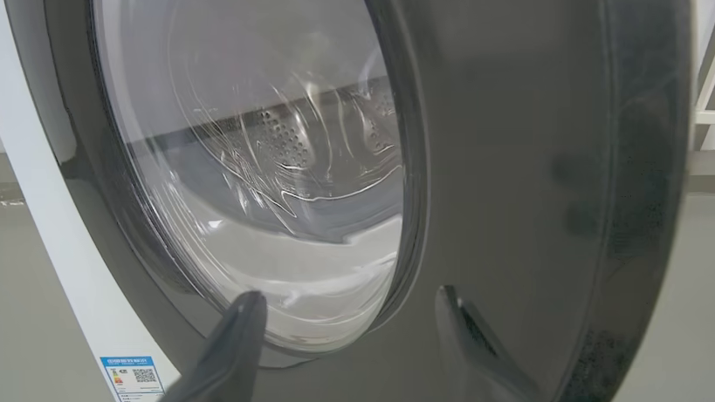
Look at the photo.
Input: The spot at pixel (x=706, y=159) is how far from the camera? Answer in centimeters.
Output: 137.1 cm
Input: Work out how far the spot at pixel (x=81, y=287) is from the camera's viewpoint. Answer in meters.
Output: 0.466 m
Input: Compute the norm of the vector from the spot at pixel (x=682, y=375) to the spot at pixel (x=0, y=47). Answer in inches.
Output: 38.1 in
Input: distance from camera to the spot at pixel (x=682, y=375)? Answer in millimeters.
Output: 654 mm
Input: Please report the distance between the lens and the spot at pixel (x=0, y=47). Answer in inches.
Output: 14.2 in
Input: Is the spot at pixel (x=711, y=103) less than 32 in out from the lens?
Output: nope
